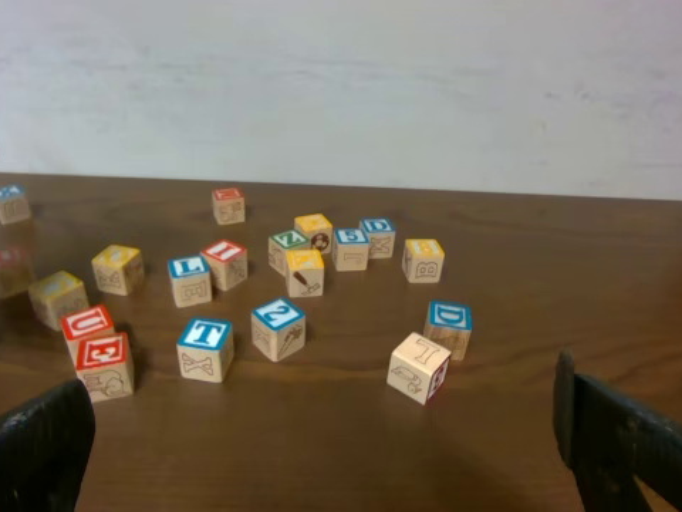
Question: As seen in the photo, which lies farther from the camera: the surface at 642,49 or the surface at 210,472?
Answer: The surface at 642,49.

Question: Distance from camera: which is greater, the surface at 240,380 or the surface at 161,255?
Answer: The surface at 161,255.

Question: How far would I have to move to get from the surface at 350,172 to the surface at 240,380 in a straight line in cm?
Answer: 36.7 cm.

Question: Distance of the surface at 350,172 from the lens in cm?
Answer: 61.8 cm.

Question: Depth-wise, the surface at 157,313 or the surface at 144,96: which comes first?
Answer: The surface at 157,313.

